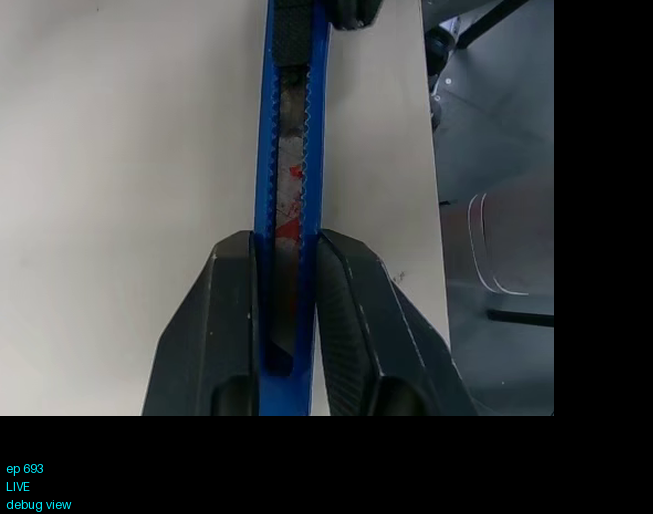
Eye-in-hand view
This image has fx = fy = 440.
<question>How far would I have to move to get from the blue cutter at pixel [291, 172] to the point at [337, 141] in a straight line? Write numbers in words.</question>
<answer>Two centimetres</answer>
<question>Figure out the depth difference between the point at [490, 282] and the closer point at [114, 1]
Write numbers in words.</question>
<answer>Twenty-four centimetres</answer>
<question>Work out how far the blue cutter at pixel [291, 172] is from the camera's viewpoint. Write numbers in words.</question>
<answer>Ten centimetres</answer>
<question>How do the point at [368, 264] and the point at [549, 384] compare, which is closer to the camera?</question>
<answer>The point at [368, 264]</answer>
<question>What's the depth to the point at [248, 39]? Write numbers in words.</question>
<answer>Eleven centimetres</answer>
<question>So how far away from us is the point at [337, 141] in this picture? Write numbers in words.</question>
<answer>Eleven centimetres</answer>
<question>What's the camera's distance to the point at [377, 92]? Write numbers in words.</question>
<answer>Twelve centimetres</answer>
